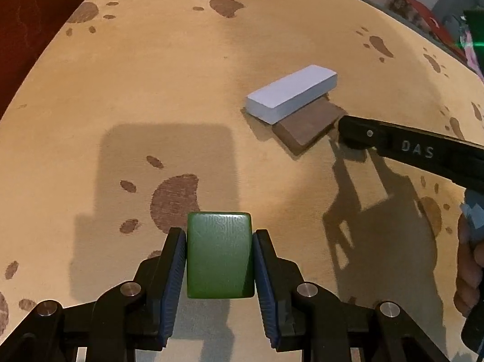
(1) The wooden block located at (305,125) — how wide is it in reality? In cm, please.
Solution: To fit around the wooden block located at (305,125), the fingers should spread 2.7 centimetres.
